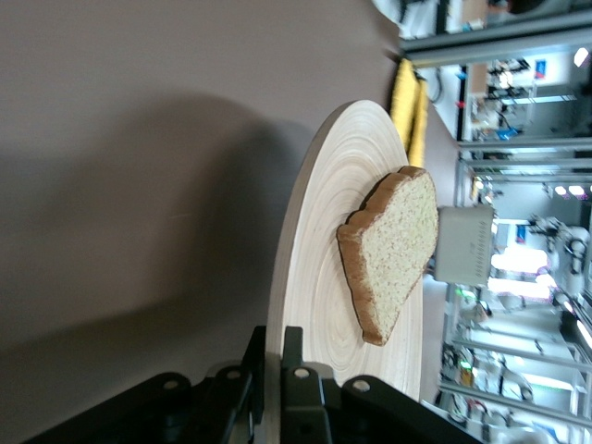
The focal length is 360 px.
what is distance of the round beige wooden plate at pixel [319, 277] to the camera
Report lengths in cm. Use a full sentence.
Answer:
The distance between the lens and the round beige wooden plate at pixel [319, 277] is 22 cm.
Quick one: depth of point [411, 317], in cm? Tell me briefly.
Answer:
From the lens, point [411, 317] is about 36 cm away.
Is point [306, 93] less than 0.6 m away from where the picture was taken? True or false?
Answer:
True
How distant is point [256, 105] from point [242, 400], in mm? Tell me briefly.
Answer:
The 3D distance between point [242, 400] and point [256, 105] comes to 215 mm.
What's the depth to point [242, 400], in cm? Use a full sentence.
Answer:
Seen from the camera, point [242, 400] lies at a depth of 10 cm.
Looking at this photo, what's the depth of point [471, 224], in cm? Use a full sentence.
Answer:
From the viewpoint of this photo, point [471, 224] is 112 cm away.
